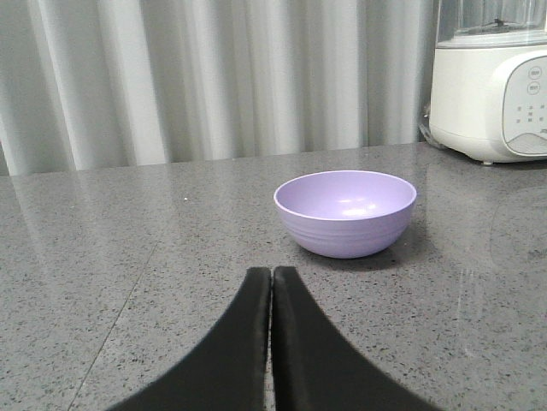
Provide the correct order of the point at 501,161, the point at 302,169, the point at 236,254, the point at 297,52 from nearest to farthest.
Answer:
the point at 236,254
the point at 501,161
the point at 302,169
the point at 297,52

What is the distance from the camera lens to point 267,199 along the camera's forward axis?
57.9 cm

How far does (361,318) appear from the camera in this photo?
32.3 cm

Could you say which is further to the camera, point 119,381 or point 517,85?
point 517,85

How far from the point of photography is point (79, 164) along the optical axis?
809 millimetres

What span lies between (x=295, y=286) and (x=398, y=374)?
20.3 centimetres

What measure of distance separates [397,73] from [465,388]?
2.117ft

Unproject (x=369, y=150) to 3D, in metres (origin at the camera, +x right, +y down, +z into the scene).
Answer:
(0.176, -0.077, 0.782)

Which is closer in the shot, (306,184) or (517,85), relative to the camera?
(306,184)

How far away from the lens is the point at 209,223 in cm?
51.7

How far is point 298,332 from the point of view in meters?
0.08

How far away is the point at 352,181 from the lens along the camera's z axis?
0.47 m

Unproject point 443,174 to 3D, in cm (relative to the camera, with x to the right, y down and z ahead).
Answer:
(24.5, -2.6, 61.9)

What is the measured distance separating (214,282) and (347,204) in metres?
0.17

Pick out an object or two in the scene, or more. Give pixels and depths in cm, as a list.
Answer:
- white appliance (490, 81): 57.3 cm
- bowl (346, 211): 46.5 cm

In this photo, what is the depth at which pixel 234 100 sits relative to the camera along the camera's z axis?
79.1 cm

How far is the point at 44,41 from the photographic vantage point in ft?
2.46

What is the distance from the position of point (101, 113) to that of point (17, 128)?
15.4cm
